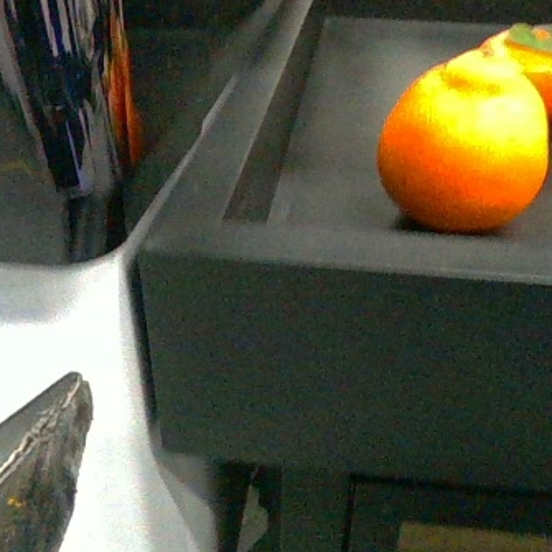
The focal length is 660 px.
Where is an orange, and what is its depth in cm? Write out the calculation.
Pixel: (463, 147)
Edge pixels: (396, 202), (537, 93)
Size in pixels = √((537 - 396)² + (202 - 93)²) = 178 px
Actual size ≈ 8.6 cm
Depth = focal length × actual size / size in pixels = 660 × 8.6 / 178 = 31.9 cm
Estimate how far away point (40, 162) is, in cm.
17.4
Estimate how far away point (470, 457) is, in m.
0.229
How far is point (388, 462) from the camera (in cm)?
23.5
